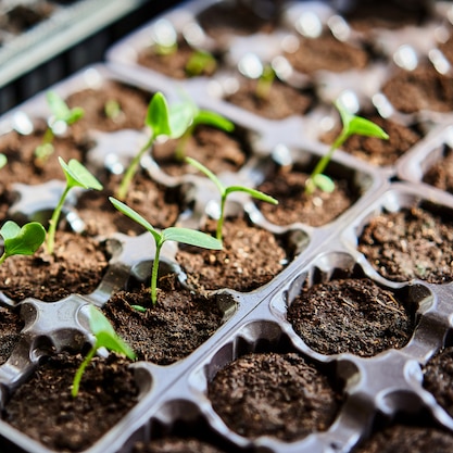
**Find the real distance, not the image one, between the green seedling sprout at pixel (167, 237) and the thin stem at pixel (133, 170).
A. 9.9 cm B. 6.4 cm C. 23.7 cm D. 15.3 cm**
B

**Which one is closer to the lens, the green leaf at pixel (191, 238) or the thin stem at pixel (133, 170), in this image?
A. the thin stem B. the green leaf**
B

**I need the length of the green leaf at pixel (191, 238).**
1.9 cm

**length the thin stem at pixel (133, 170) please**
2.6 cm

